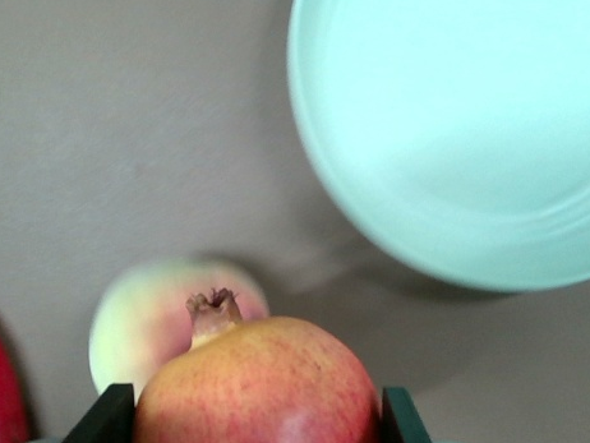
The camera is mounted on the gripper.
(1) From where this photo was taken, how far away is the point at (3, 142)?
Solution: Somewhere near 26.6 cm.
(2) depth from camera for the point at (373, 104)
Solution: About 25.5 cm.
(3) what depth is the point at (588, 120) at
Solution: Depth: 25.8 cm.
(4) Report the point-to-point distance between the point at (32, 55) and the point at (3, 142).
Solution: About 4.9 cm.
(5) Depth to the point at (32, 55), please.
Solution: Around 26.2 cm.
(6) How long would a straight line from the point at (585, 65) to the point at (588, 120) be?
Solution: About 2.8 cm.
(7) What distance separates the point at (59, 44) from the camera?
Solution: That's 26.2 cm.
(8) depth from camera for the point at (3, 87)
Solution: Roughly 26.4 cm.
